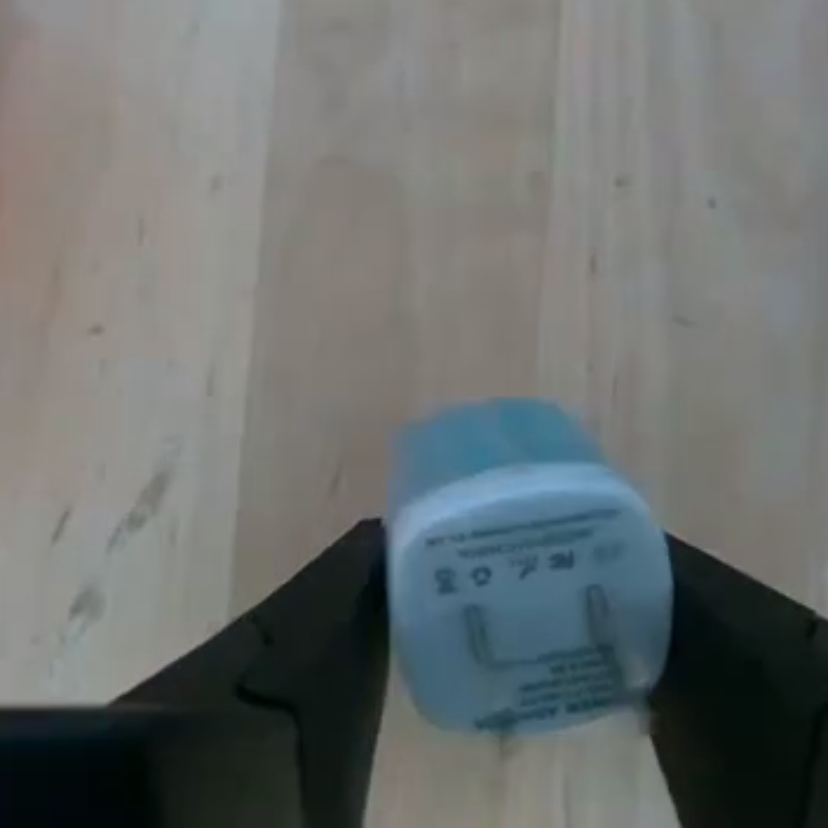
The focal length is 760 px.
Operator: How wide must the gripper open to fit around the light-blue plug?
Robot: The light-blue plug is roughly 30 mm across.
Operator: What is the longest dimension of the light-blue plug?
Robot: At its longest, the light-blue plug measures roughly 42 mm.
